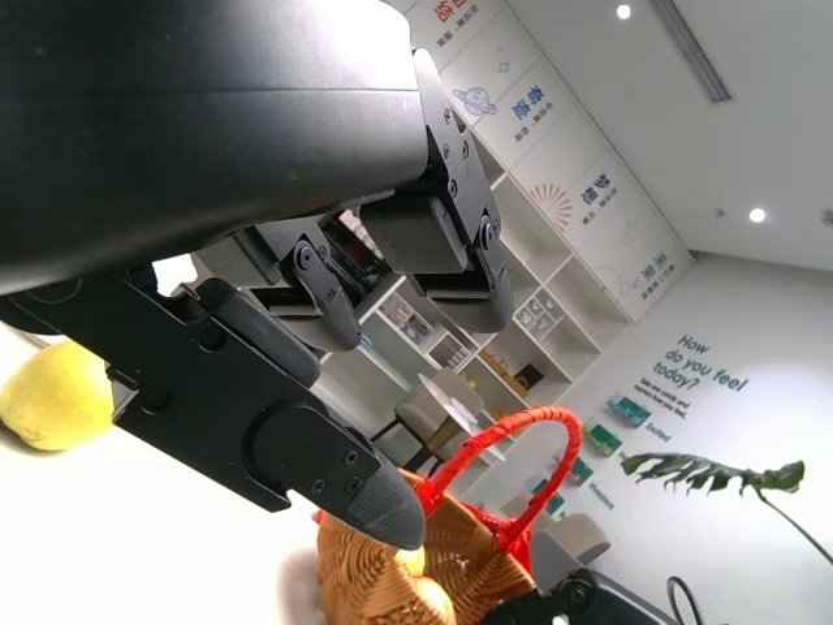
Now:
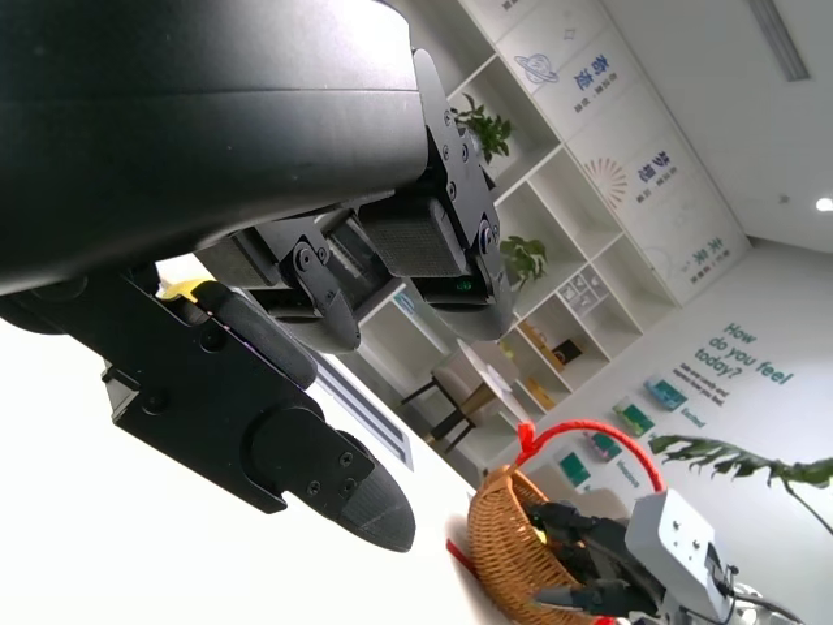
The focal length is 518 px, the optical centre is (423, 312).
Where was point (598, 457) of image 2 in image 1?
[570, 482]
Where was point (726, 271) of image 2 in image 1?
[673, 285]
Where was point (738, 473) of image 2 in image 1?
[713, 486]
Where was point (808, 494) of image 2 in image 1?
[781, 500]
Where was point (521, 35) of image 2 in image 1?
[458, 70]
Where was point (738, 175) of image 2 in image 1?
[675, 192]
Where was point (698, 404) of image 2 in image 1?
[661, 418]
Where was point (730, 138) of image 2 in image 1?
[664, 158]
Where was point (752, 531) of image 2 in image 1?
[729, 543]
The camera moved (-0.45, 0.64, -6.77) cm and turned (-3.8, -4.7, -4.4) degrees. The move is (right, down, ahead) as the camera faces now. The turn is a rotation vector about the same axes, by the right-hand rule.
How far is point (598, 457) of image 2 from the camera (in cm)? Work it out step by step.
In image 1: (570, 482)
Lens distortion: small
Without the rotation = (570, 482) rotated by (3.8, 4.7, 4.4) degrees = (601, 461)
Shift in y = 461 − 457 = 4 px, too small to triangulate
Depth ≈ 352.2 cm
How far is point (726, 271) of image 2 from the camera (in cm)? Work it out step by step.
In image 1: (673, 285)
Lens distortion: small
Without the rotation = (673, 285) rotated by (3.8, 4.7, 4.4) degrees = (732, 270)
Shift in x = 732 − 726 = 6 px, too small to triangulate
Depth ≈ 391.2 cm
